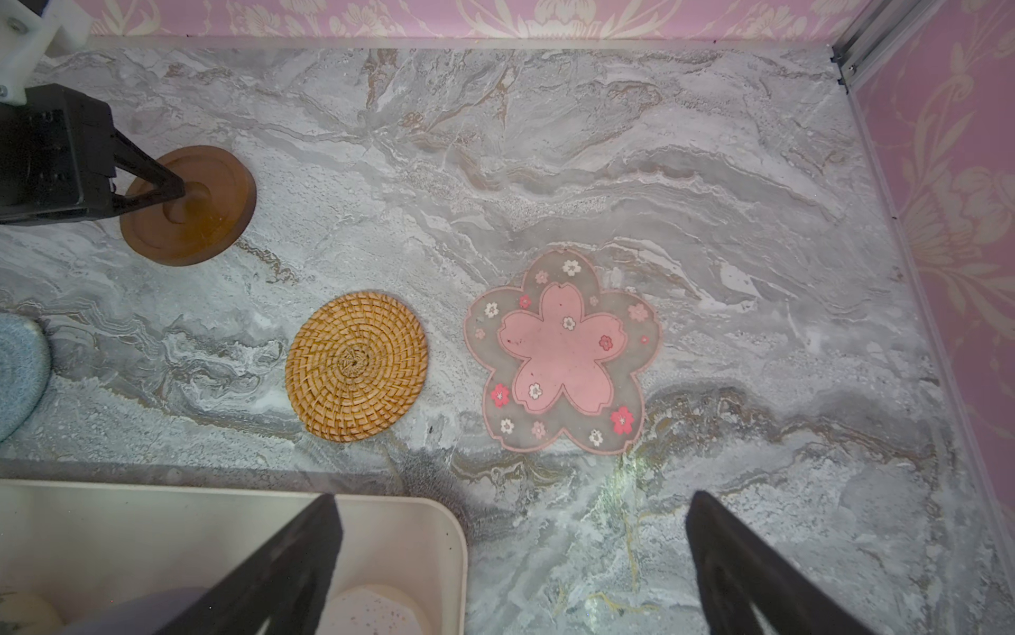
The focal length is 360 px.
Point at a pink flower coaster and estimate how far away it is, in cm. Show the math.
Pixel: (563, 352)
Opposite edges: (469, 348), (656, 354)
Size in pixels = √((656 − 469)² + (354 − 348)²) = 187 px
Physical size ≈ 14.5 cm
Distance = focal length × physical size / size in pixels = 360 × 14.5 / 187 = 27.9 cm
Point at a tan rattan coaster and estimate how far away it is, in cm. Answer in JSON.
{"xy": [356, 365], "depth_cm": 27.3}
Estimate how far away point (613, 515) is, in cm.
24.5
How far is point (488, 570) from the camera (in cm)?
23.5
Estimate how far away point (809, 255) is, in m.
0.301
